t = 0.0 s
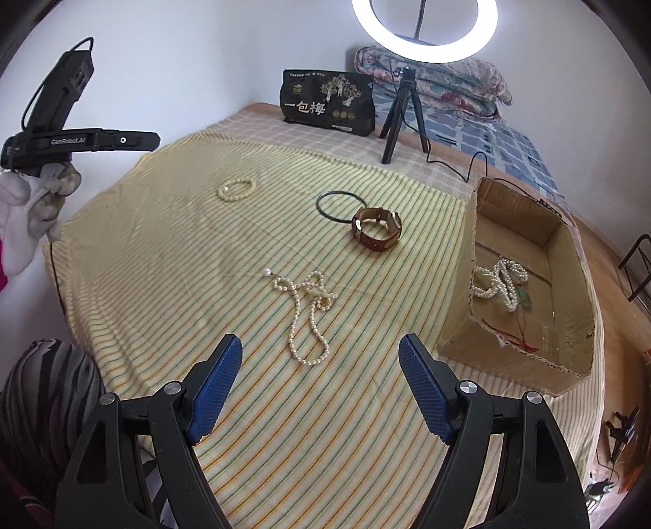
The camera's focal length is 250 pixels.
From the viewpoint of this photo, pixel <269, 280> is twenty-four centimetres away.
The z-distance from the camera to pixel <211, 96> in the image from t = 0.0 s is fifty-one centimetres.
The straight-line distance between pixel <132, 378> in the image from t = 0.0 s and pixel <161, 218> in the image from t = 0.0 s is twenty-three centimetres.
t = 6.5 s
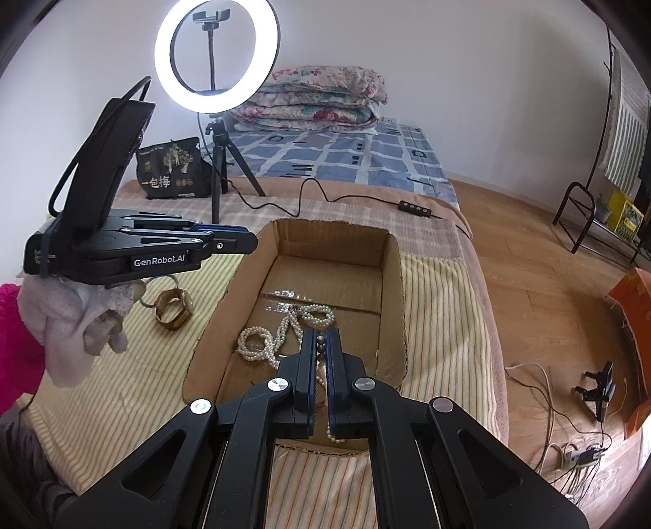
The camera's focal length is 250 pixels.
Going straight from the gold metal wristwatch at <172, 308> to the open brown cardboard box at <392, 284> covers twenty-nine centimetres.
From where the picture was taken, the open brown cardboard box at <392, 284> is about twenty-seven centimetres away.
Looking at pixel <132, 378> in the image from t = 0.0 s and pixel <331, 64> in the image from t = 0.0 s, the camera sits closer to pixel <132, 378> in the image from t = 0.0 s.
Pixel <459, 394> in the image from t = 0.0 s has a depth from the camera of seven centimetres.
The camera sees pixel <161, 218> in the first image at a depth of thirty-one centimetres.
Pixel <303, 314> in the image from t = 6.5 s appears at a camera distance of twenty-eight centimetres.
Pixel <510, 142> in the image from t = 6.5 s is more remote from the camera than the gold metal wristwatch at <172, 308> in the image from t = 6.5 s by eighty centimetres.
